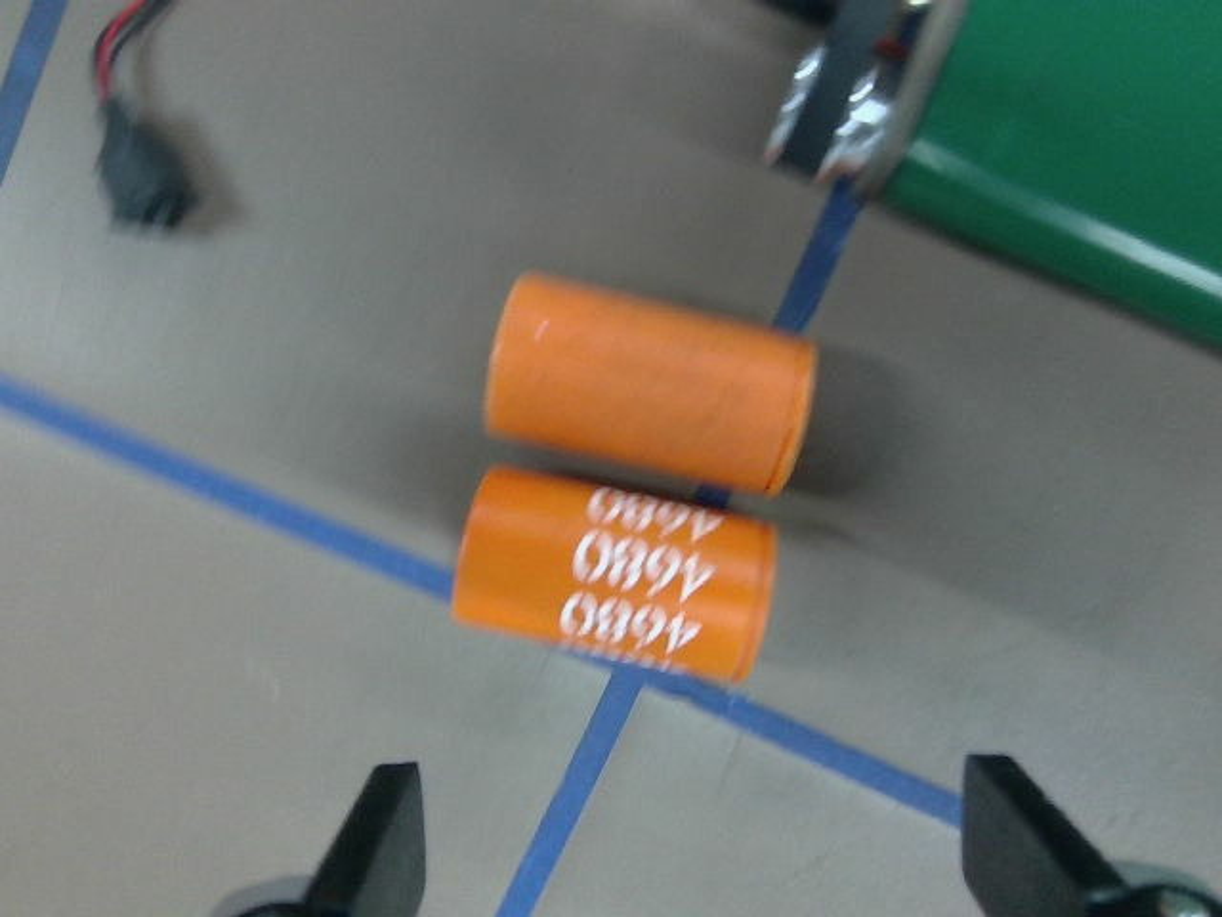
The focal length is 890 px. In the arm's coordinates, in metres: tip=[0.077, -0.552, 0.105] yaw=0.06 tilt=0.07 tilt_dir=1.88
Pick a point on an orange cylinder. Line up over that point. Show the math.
Orange cylinder: at (604, 373)
Where the gripper would land: (671, 670)
Gap right in the picture ≈ -0.015 m
Gap up in the picture ≈ 0.077 m
Picture right, in the arm's axes = (cos(yaw), sin(yaw)) = (cos(0.06), sin(0.06)) = (0.998, 0.060)
Picture up, in the arm's axes = (-sin(yaw), cos(yaw)) = (-0.060, 0.998)
Move = gap right · picture right + gap up · picture up = -0.015 · (0.998, 0.060) + 0.077 · (-0.060, 0.998) = (-0.020, 0.076) m
Goal = tip + move = (0.077, -0.552) + (-0.020, 0.076) = (0.057, -0.476) m
Distance to move = √((-0.020)² + 0.076²) = 0.079 m
Already lined up (within 0.02 m)? 0.079 ≥ 0.02, so no
